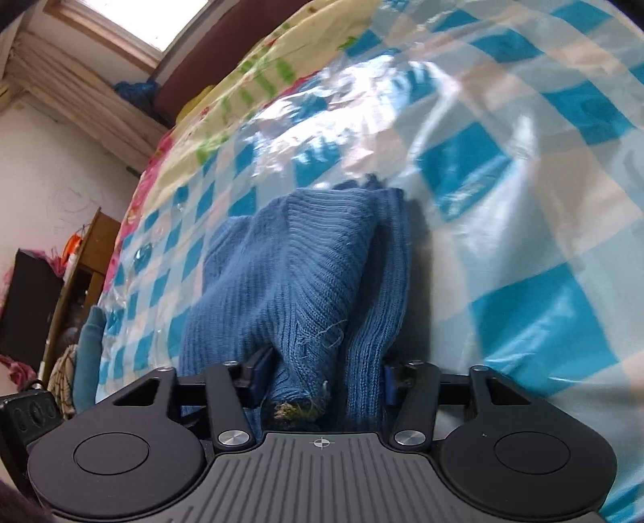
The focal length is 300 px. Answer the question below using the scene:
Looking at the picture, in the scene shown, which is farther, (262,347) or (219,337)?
(219,337)

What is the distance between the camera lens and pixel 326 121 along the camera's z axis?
0.934 ft

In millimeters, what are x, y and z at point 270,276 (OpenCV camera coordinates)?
(-28, -1, 157)

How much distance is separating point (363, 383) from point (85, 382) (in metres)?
0.623

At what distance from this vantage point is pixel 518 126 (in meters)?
0.134

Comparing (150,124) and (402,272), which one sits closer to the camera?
(402,272)

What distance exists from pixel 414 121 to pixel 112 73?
2.591 meters

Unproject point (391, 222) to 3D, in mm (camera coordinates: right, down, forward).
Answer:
(32, -27, 139)

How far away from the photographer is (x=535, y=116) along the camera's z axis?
0.419ft

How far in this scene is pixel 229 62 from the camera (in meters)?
1.517

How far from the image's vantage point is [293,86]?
1.360 feet

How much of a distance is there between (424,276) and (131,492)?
0.137 m

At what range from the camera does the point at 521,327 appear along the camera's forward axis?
99 mm

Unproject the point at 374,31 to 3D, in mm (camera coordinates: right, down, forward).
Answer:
(71, -342, 310)

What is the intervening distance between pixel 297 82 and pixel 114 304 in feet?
1.834

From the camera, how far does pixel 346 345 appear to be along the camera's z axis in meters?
0.121

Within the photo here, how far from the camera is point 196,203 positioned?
1.493ft

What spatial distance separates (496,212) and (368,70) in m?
0.252

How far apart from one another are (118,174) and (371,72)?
8.052 ft

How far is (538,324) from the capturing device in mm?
95

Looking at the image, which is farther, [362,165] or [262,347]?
[362,165]

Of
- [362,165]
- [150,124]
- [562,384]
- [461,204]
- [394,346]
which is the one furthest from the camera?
[150,124]

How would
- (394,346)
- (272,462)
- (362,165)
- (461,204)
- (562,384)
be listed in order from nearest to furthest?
(272,462) < (562,384) < (394,346) < (461,204) < (362,165)
